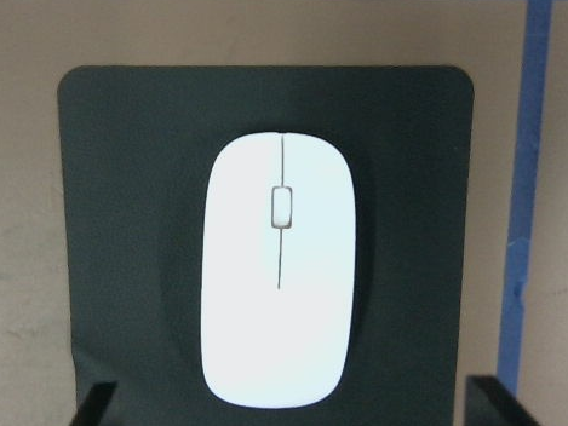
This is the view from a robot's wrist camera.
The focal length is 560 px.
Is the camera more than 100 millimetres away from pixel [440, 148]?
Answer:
yes
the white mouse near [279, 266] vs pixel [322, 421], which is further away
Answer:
pixel [322, 421]
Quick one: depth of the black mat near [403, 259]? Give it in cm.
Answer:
24.0 centimetres
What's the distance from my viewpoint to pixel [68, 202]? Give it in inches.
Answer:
8.8 inches
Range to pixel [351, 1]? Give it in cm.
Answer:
21.6 centimetres
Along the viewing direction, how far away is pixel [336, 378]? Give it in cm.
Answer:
23.0 centimetres
